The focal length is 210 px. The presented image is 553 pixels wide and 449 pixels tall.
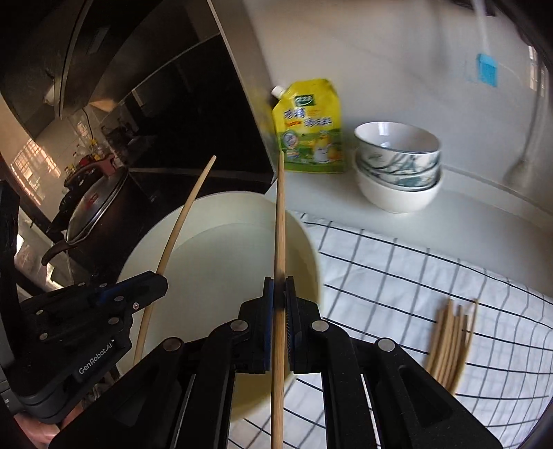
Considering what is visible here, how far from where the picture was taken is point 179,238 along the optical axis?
31.9cm

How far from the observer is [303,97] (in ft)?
1.004

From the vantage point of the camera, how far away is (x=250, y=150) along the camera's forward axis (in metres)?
0.372

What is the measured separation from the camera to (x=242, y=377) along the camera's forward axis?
7.23 inches

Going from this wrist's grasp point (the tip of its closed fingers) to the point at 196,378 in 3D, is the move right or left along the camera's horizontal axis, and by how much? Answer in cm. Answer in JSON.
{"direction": "left", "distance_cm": 2.6}

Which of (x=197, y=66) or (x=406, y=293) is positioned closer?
(x=406, y=293)

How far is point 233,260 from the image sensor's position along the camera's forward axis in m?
0.280

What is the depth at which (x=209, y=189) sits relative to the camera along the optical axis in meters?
0.450

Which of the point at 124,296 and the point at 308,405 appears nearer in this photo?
the point at 124,296

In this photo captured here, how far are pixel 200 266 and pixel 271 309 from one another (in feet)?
0.726

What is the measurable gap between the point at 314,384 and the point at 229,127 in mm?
411

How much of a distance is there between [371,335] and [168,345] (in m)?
0.209

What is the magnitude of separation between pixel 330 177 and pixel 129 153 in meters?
1.075

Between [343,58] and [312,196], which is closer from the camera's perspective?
[343,58]

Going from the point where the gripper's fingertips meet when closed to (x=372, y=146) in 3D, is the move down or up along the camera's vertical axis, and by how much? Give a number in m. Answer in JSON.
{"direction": "up", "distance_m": 0.134}

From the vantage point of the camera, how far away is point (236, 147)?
1.256 feet

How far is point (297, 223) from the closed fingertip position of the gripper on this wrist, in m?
0.103

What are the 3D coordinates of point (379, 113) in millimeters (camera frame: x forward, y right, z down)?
(268, 161, -194)

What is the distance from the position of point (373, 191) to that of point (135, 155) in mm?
1057

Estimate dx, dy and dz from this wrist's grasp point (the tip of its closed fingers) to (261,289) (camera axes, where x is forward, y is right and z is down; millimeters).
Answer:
(114, -21, 27)

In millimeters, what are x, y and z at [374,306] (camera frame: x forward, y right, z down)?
(217, 112, 82)

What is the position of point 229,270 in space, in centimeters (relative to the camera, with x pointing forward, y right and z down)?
(27.2, -6.3, 4.5)

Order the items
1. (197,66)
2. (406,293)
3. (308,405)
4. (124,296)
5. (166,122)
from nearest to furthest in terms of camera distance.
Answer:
(124,296)
(308,405)
(406,293)
(197,66)
(166,122)

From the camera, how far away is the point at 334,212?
1.053 feet

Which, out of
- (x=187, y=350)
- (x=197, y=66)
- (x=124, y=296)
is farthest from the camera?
(x=197, y=66)

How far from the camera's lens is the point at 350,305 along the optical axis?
0.746 feet

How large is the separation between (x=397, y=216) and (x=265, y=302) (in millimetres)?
272
